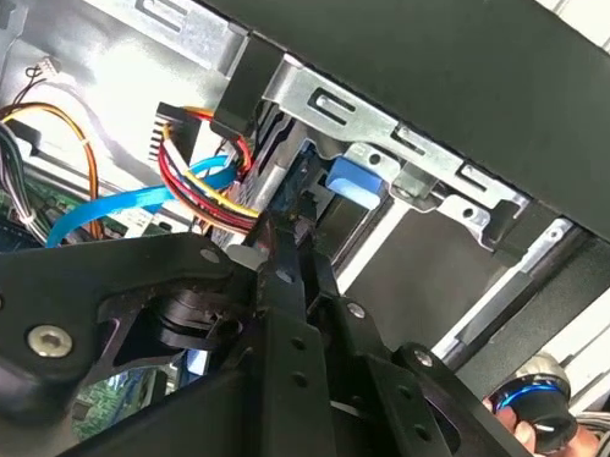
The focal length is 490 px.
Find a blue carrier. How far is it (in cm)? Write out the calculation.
Position in the image: (356, 180)
Opposite edges: (329, 169), (379, 196)
Size in pixels = sqrt((379 - 329)^2 + (196 - 169)^2) = 57 px
Real size: about 1.7 cm
Distance from the camera = focal length * real size / size in pixels = 490 * 1.7 / 57 = 14.6 cm
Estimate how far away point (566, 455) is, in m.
0.395
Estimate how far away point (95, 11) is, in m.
0.261
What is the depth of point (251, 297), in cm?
11.6
